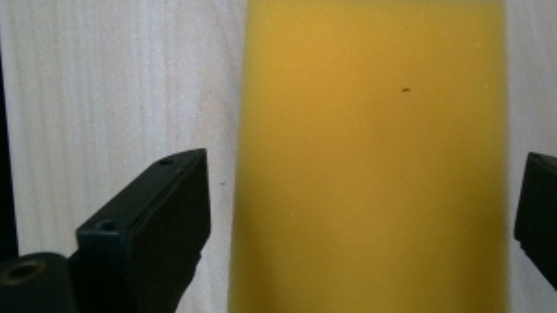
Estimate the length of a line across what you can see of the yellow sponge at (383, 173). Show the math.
Actual span: about 6.7 cm
Edges: (237, 173), (504, 173)
Span in the image = 504 - 237 = 267 px
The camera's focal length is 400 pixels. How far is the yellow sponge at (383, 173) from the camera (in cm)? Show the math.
Depth = focal length * actual span / span in the image = 400 * 6.7 / 267 = 10.0 cm
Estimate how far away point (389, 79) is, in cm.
10.2
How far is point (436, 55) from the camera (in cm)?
10.3
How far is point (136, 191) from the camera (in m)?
0.075
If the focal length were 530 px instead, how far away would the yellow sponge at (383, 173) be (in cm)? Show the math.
Depth = focal length * actual span / span in the image = 530 * 6.7 / 267 = 13.3 cm
